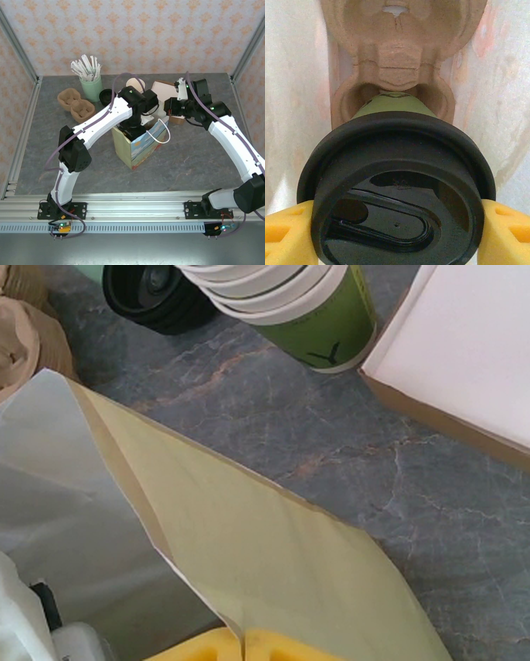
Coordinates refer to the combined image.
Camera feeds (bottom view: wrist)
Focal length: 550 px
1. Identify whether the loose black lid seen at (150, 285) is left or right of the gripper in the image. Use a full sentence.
Compared with the jaws, the loose black lid seen at (150, 285) is off to the left.
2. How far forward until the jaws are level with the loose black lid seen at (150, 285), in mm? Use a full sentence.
Measured along the approach axis, the fingertips are short of the loose black lid seen at (150, 285) by 388 millimetres.
